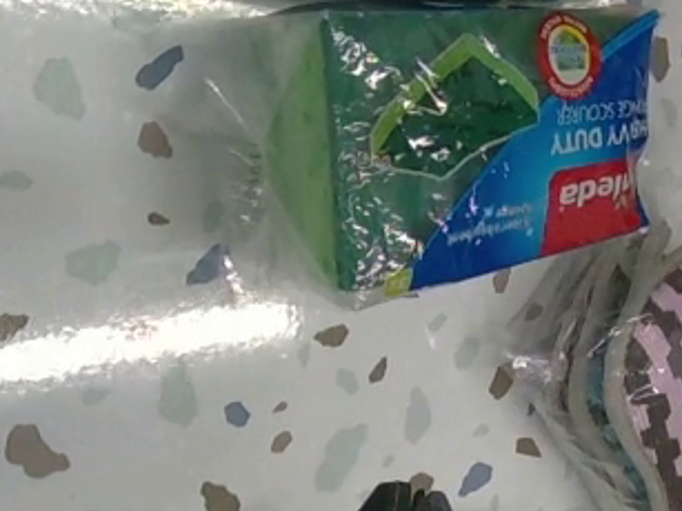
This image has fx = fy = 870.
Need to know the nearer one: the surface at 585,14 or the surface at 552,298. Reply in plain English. Of the surface at 585,14 and the surface at 552,298, the camera is closer to the surface at 585,14.
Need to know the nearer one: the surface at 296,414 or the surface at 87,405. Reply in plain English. Of the surface at 296,414 and the surface at 87,405, the camera is closer to the surface at 87,405.
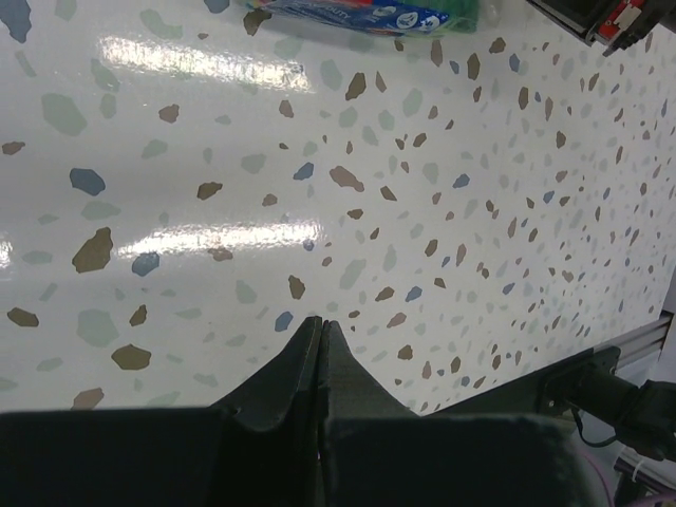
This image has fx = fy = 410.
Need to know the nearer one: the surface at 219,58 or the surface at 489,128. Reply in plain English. Of the surface at 219,58 and the surface at 489,128, the camera is closer to the surface at 219,58.
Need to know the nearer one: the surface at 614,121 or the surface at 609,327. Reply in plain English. Of the surface at 614,121 and the surface at 609,327, the camera is closer to the surface at 614,121.
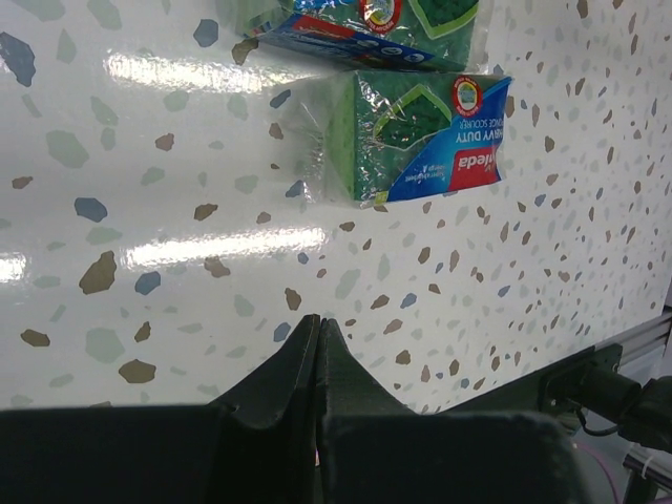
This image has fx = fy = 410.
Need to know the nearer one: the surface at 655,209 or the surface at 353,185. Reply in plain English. Of the surface at 655,209 and the surface at 353,185, the camera is closer to the surface at 353,185.
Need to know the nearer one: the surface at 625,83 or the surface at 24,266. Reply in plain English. Of the surface at 625,83 and the surface at 24,266, the camera is closer to the surface at 24,266.
